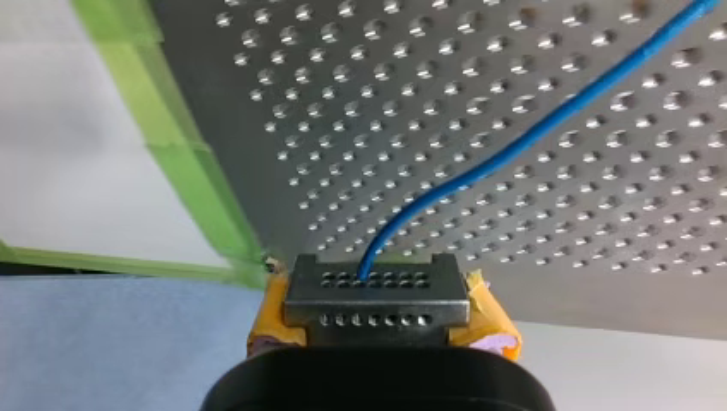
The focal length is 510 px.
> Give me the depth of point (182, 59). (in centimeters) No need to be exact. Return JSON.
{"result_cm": 27}
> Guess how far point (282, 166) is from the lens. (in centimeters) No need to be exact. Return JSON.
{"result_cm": 31}
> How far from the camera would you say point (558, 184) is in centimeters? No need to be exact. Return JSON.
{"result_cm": 27}
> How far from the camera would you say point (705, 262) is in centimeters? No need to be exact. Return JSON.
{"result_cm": 28}
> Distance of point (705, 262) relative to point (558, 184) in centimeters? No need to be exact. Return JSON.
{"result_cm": 9}
